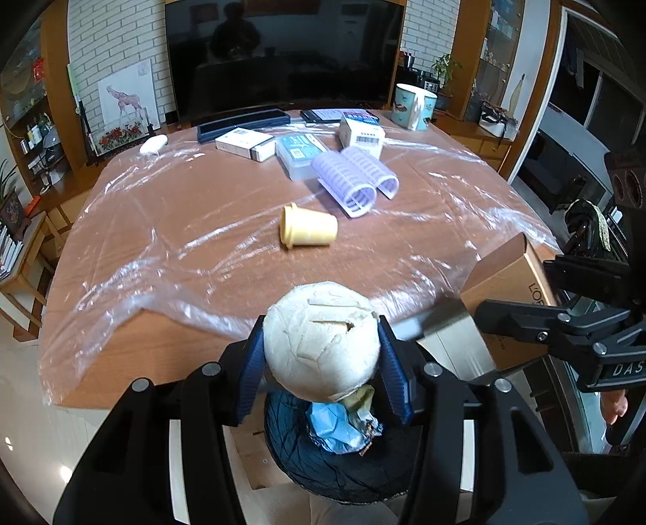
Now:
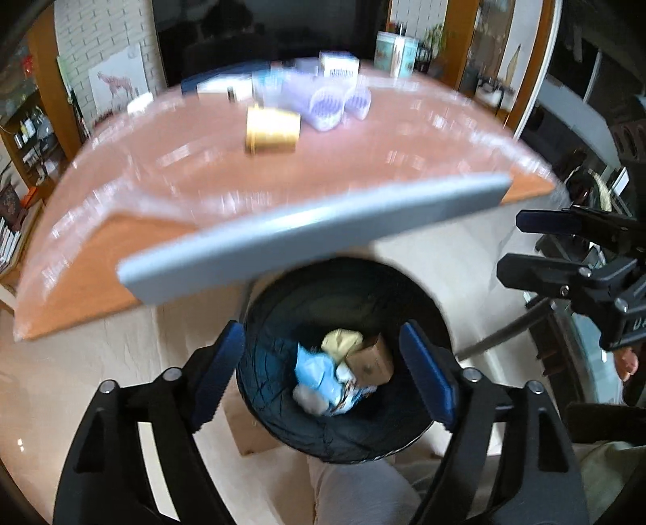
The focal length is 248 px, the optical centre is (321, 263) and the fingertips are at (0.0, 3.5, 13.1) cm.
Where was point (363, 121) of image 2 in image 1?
[391, 202]
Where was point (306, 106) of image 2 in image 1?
[338, 192]
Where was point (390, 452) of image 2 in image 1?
[395, 495]
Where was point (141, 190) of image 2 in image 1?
[175, 285]
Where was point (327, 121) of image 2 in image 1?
[359, 212]
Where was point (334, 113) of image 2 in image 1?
[366, 204]
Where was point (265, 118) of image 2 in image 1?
[304, 217]
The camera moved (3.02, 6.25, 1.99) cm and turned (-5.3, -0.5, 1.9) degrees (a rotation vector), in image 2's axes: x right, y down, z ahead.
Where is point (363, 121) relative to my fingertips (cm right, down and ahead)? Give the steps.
Same point in image 1: (391, 202)
Lens distortion: too large to triangulate
Estimated depth ~ 21.4 cm
Right of the camera ~ 4.2 cm
Down from the camera ~ -14.0 cm
From the fingertips = (right, down, depth) - fingertips = (4.2, -14.0, 21.4) - (0.0, 3.5, 13.1) = (4.2, -17.5, 8.3) cm
Would closing now pinch that exact spot? no
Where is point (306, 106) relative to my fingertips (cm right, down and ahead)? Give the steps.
Same point in image 1: (338, 192)
Lens distortion: too large to triangulate
Estimated depth ~ 20.1 cm
Right of the camera ~ -1.4 cm
Down from the camera ~ -14.9 cm
From the fingertips = (right, down, depth) - fingertips = (-1.4, -14.9, 20.1) - (0.0, 3.5, 13.1) = (-1.4, -18.4, 7.0) cm
Would closing now pinch that exact spot? no
